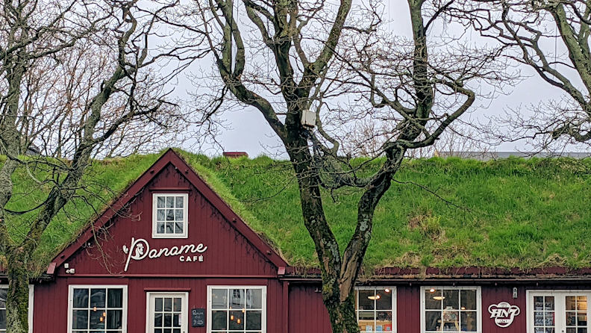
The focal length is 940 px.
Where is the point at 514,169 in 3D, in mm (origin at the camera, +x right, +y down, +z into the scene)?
(5991, 72, 25607)

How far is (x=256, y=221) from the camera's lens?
2436 cm

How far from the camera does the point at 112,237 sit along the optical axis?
2351 cm

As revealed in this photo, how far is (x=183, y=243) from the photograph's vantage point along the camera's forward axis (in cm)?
2355

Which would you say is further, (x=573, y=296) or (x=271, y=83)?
(x=573, y=296)

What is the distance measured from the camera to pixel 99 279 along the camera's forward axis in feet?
76.5

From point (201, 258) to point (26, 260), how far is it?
4955 millimetres

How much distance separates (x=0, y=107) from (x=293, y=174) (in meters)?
6.18

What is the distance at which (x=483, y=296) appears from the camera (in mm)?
22804

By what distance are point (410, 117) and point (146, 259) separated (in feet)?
29.8

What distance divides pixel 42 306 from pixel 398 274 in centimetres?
884

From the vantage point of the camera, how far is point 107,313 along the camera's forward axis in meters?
23.3

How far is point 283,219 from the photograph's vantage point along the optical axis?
80.2 ft

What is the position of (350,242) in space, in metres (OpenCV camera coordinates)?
(1.09, 1.51, 18.68)

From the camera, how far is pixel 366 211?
18860 millimetres

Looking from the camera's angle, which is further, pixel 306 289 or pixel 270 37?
pixel 306 289

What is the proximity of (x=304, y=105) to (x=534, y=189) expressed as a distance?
368 inches

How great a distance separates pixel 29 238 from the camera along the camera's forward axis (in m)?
19.8

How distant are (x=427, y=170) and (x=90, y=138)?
10.1 m

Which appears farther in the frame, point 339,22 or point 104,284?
point 104,284

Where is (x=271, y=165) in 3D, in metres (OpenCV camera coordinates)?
(-0.67, -0.03, 26.05)
